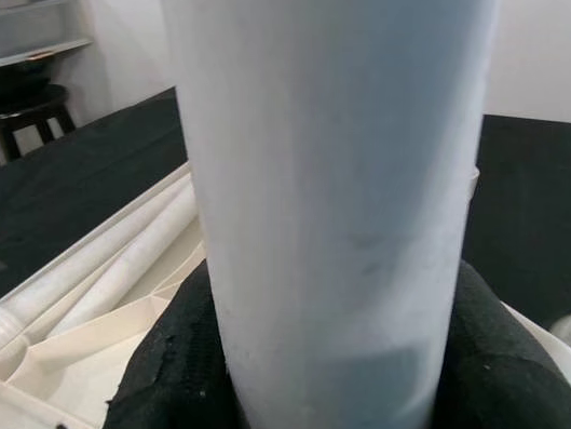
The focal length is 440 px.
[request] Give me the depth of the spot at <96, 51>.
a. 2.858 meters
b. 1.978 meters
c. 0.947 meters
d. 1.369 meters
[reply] c.
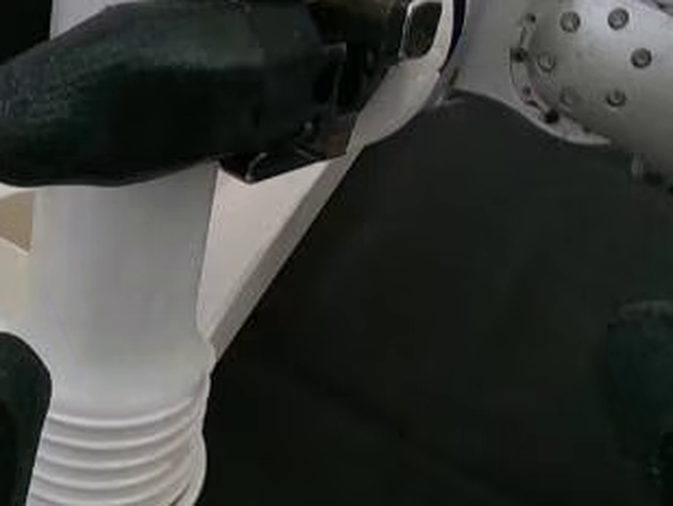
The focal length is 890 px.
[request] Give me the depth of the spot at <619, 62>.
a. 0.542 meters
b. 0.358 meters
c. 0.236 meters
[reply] c.
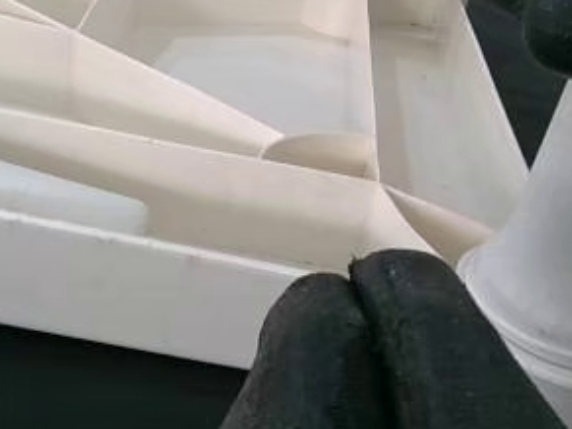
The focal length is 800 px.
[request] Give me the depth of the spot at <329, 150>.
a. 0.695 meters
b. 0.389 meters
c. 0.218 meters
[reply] c.
